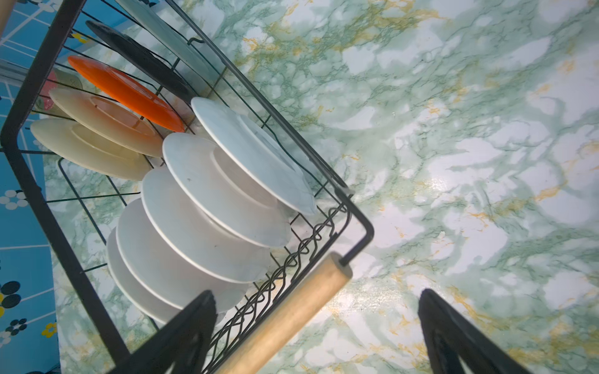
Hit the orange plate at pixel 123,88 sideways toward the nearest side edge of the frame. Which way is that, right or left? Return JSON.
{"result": "left"}
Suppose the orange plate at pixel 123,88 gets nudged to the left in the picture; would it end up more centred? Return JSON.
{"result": "no"}
